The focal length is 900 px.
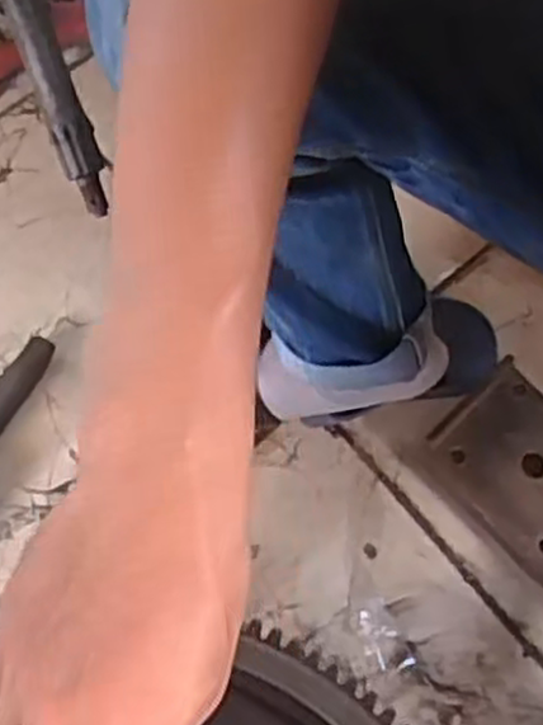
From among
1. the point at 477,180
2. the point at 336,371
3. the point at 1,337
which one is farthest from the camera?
the point at 1,337

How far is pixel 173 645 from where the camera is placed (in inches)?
11.17

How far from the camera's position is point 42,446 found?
0.754m

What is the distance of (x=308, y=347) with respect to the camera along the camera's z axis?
23.22 inches

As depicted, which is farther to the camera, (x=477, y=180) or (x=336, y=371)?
(x=336, y=371)

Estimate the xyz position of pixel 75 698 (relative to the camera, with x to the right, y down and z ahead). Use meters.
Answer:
(-0.057, 0.095, 0.281)

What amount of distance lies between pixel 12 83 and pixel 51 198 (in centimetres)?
13.3

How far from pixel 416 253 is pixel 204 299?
53.4 cm

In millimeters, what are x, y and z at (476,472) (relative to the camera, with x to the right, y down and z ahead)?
(156, 80, 700)

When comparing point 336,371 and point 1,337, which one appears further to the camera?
point 1,337

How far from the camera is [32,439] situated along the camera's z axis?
0.753 meters

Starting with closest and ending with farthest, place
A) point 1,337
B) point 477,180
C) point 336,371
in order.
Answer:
point 477,180 → point 336,371 → point 1,337

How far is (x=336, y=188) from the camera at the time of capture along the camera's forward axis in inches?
17.35

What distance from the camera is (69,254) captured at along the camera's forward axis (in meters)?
0.791

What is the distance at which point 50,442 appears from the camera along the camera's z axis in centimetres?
75.5

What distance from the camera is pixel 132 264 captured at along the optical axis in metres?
0.271

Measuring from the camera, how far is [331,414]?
70.0cm

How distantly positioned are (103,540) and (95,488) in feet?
0.050

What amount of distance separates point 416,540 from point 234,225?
1.612ft

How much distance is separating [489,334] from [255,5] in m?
0.486

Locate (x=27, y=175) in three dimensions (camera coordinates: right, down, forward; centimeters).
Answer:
(-22.8, -17.6, 82.5)

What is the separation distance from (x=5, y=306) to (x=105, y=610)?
0.556m
